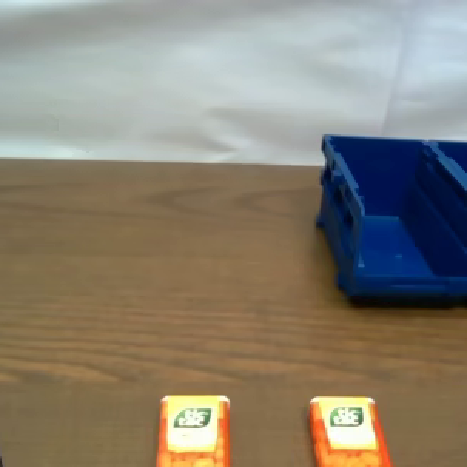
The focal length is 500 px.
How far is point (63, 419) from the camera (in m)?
0.285
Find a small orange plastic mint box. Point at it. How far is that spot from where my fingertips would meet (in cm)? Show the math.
Where the fingertips would meet: pixel (232, 463), depth ≈ 9.6 cm
Small orange plastic mint box: pixel (191, 452), depth ≈ 25.6 cm
Forward = object depth - fingertip depth = 25.6 - 9.6 = 16.0 cm
Right of the fingertips ≈ -2.0 cm
Down from the fingertips ≈ 5.3 cm
Straight-line distance = √(forward² + right² + down²) = √(16.0² + (-2.0)² + 5.3²) = 17.0 cm
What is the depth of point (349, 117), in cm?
56.6
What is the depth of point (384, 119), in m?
0.567
